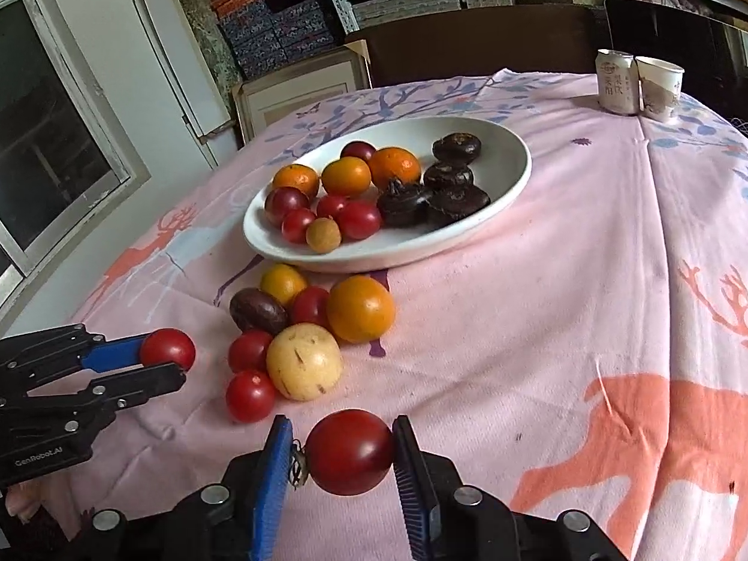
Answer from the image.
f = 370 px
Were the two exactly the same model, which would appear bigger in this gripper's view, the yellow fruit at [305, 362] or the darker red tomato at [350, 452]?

the darker red tomato

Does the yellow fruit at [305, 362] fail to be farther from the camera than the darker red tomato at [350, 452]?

no

